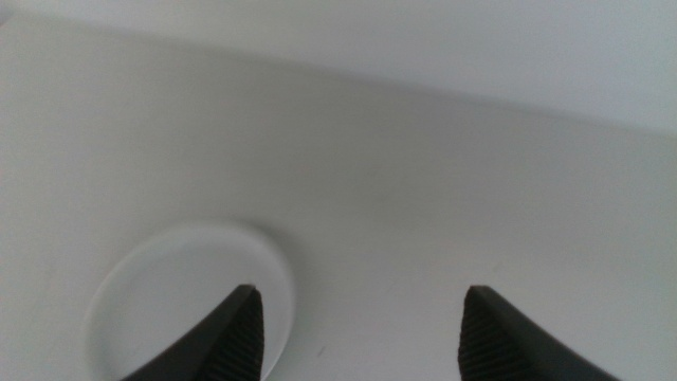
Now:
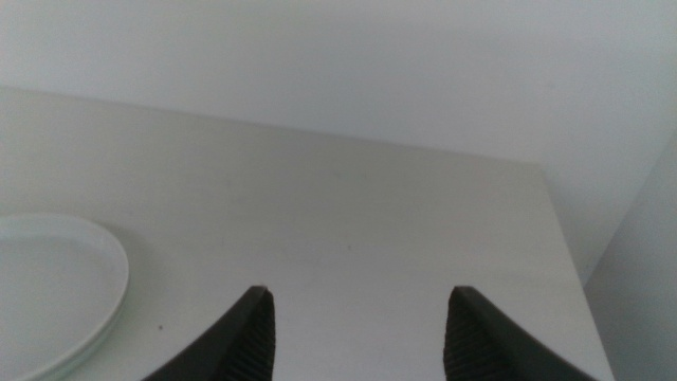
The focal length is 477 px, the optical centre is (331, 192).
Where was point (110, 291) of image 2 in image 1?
[278, 309]
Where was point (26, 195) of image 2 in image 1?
[192, 196]
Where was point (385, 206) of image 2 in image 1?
[538, 211]
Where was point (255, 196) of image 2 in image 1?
[399, 196]
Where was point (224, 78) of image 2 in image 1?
[362, 53]
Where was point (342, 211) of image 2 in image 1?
[490, 216]
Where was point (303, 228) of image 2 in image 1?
[450, 238]
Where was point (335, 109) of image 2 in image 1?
[484, 84]
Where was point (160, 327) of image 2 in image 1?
[325, 350]
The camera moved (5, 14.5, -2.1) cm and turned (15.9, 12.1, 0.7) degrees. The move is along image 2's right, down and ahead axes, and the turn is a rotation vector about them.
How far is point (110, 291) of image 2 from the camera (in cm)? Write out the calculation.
Match in image 1: (278, 309)
Lens distortion: small
Corrected for the turn = (278, 309) rotated by (-15.9, -12.1, -0.7) degrees = (161, 477)
Parallax in y = 477 - 291 = 186 px
Pixels from centre = 477 - 192 = 285 px
Depth = (focal length * move down - pixels from centre * move ahead) / parallax = (477 * 14.5 - 285 * (-2.1)) / 186 = (6916.5 - (-598.5)) / 186 = 7515 / 186 = 40.4 cm
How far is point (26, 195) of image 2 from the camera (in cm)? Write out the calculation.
Match in image 1: (192, 196)
Lens distortion: small
Corrected for the turn = (192, 196) rotated by (-15.9, -12.1, -0.7) degrees = (64, 342)
Parallax in y = 342 - 195 = 147 px
Pixels from centre = 342 - 192 = 150 px
Depth = (focal length * move down - pixels from centre * move ahead) / parallax = (477 * 14.5 - 150 * (-2.1)) / 147 = (6916.5 - (-315)) / 147 = 7231.5 / 147 = 49.2 cm
